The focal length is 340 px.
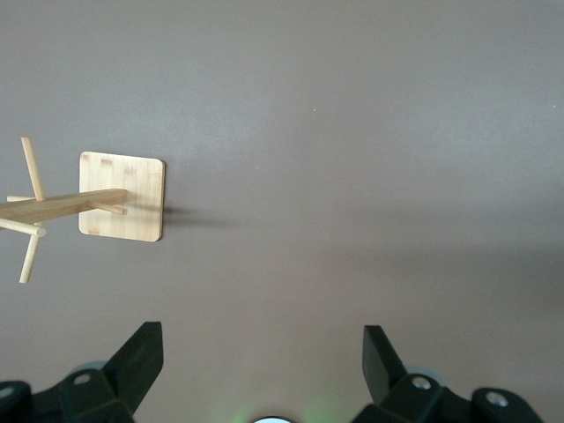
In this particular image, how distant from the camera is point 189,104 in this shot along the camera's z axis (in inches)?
24.91

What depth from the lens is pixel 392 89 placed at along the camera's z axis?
24.35 inches

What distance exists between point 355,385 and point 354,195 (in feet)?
1.299

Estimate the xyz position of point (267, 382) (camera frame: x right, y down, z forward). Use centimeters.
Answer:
(-3.6, 34.8, 71.0)

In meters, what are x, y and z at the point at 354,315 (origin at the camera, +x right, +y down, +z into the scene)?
(0.140, 0.200, 0.683)

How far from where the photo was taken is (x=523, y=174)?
0.633 meters

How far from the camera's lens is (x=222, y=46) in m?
0.616

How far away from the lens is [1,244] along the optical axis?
684mm

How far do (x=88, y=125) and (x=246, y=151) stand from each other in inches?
12.00

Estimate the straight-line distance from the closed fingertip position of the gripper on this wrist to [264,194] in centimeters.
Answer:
50.0

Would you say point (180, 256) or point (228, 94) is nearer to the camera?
point (228, 94)

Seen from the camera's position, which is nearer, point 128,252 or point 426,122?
point 426,122

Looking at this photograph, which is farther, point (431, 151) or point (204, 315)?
point (204, 315)

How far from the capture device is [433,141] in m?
0.630

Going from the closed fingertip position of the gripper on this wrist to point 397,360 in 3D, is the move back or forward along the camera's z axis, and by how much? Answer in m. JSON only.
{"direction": "back", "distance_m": 0.042}

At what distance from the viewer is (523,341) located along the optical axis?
2.231ft

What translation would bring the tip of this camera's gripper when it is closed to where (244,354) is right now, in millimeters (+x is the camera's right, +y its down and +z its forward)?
(-73, 225, 538)

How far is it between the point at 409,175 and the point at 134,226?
1.756 ft

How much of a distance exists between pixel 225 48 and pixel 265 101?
0.119 metres

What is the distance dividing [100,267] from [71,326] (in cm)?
14.6

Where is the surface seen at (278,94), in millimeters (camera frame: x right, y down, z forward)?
(-12, -221, 626)

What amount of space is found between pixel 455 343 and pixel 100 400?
739 mm

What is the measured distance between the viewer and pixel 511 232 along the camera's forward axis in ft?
2.131

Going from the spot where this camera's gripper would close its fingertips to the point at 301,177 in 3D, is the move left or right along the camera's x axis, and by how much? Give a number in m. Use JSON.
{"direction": "right", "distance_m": 0.043}

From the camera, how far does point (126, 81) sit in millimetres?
630
